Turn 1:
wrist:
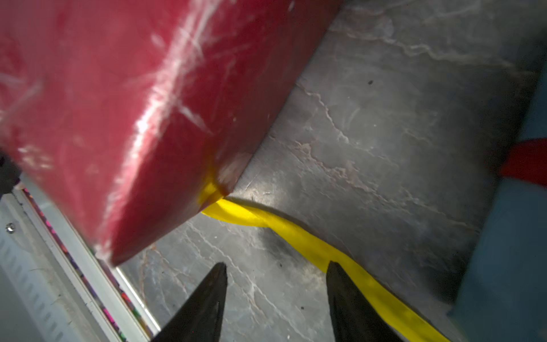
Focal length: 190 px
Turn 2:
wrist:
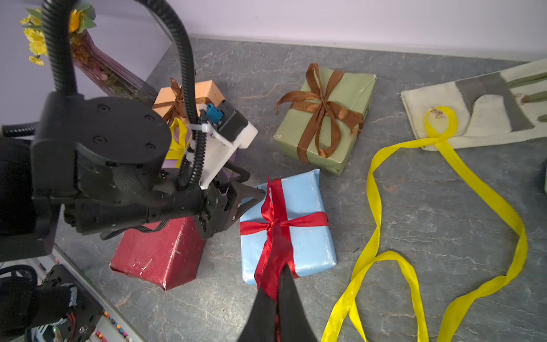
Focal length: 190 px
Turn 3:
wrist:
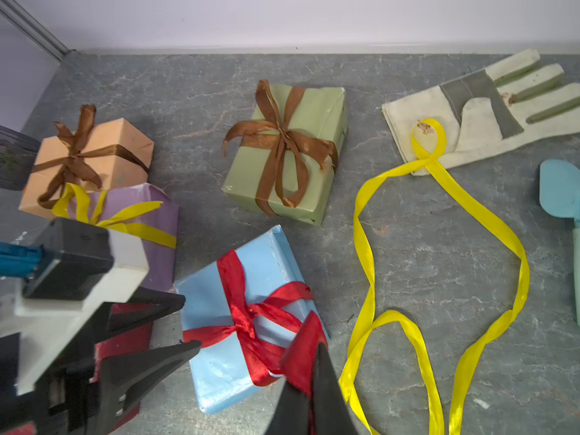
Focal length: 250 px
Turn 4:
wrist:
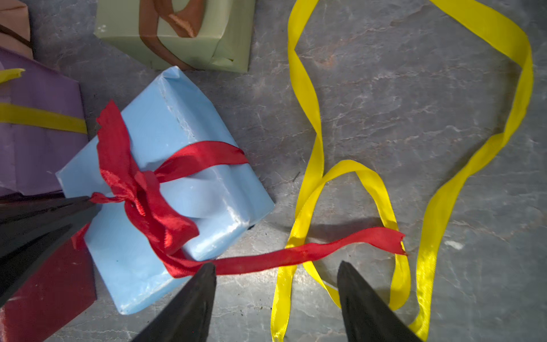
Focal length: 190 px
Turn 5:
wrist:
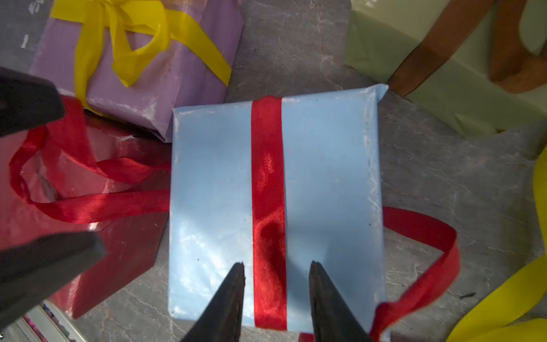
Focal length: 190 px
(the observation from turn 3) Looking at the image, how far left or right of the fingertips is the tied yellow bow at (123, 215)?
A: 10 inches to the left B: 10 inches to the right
A
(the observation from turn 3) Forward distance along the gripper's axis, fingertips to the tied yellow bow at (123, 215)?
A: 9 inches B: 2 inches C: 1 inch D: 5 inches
A
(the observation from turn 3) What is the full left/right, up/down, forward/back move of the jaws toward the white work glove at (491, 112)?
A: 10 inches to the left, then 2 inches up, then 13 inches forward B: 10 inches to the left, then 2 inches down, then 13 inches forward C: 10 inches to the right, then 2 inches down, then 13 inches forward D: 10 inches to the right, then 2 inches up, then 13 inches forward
D
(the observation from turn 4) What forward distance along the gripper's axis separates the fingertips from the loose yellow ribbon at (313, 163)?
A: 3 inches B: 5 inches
B
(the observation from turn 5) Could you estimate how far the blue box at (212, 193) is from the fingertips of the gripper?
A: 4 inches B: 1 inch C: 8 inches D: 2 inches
D
